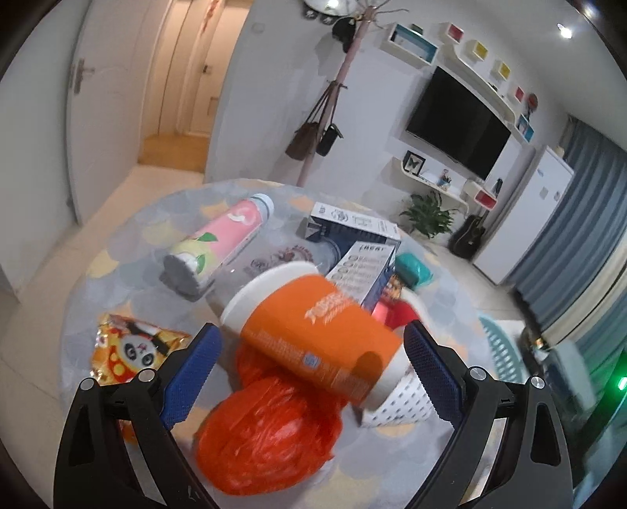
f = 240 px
### Is the point at (x=131, y=135) farther from the camera than the point at (x=154, y=165), or is it the other way around?
point at (x=154, y=165)

### Which of the two, the panda snack packet at (x=133, y=348) or the teal packet at (x=413, y=269), is further from the camera?
teal packet

### Which sits further from the lens, the crumpled red plastic bag at (x=270, y=426) or the pink bottle at (x=220, y=243)?
pink bottle

### Which is farther from the spot the photo was taken from, the orange paper cup at (x=313, y=333) or the point at (x=361, y=287)?
point at (x=361, y=287)

